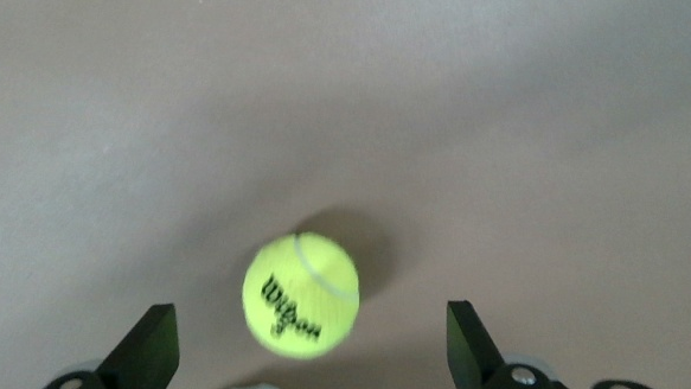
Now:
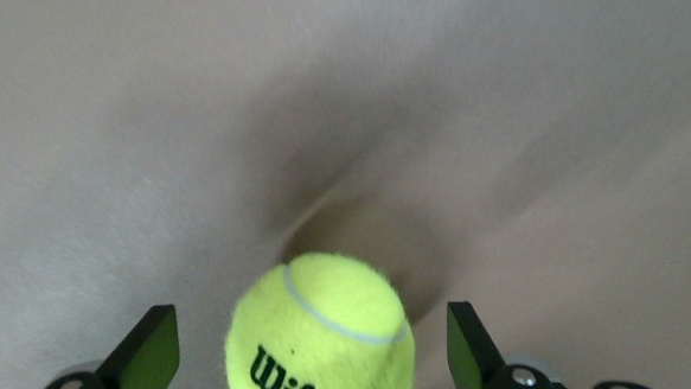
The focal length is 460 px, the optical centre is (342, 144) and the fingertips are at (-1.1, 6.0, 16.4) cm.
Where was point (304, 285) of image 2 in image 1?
[305, 248]
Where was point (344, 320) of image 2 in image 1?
[322, 273]
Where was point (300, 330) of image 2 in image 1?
[298, 271]
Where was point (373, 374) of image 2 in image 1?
[331, 308]
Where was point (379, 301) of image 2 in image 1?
[345, 271]
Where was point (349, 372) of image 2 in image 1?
[318, 302]
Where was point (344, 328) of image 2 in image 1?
[321, 278]
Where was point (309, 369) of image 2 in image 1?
[297, 292]
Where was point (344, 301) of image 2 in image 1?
[325, 264]
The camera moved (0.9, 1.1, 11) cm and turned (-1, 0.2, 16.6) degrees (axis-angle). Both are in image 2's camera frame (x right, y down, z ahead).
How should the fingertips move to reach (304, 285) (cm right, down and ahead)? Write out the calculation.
Same point in image 1: (305, 248)
Lens distortion: small
Corrected for the turn = (305, 248) rotated by (1, -0.2, -16.6) degrees = (334, 246)
Parallax in y = 246 - 285 = -39 px
Pixels from centre = 246 - 144 = 102 px
Depth = (focal length × move down - pixels from centre × move ahead) / parallax = (460 × 1.1 - 102 × 11) / (-39) = (506 - 1122) / (-39) = -616 / (-39) = 15.8 cm
Right of the camera = (x - centre x) × depth / focal length = (304 - 342) × 15.8 / 460 = -1.3 cm
Down from the camera = (y - centre y) × depth / focal length = (285 - 144) × 15.8 / 460 = 4.8 cm
From the fingertips = (right, down, depth) - fingertips = (-1.3, 4.8, 15.8) - (-1.1, 6.0, 16.4) = (-0.2, -1.2, -0.6) cm
Would the fingertips close on that exact spot? maybe
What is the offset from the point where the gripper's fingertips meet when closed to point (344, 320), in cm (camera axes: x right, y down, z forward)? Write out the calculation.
Same point in image 1: (322, 273)
Lens distortion: small
Corrected for the turn = (322, 273) rotated by (1, -0.2, -16.6) degrees = (357, 265)
Parallax in y = 265 - 320 = -55 px
Pixels from centre = 265 - 144 = 121 px
Depth = (focal length × move down - pixels from centre × move ahead) / parallax = (460 × 1.1 - 121 × 11) / (-55) = (506 - 1331) / (-55) = -825 / (-55) = 15.0 cm
Right of the camera = (x - centre x) × depth / focal length = (344 - 342) × 15.0 / 460 = 0.1 cm
Down from the camera = (y - centre y) × depth / focal length = (320 - 144) × 15.0 / 460 = 5.7 cm
From the fingertips = (right, down, depth) - fingertips = (0.1, 5.7, 15.0) - (-1.1, 6.0, 16.4) = (1.2, -0.3, -1.4) cm
Would the fingertips close on that exact spot? yes
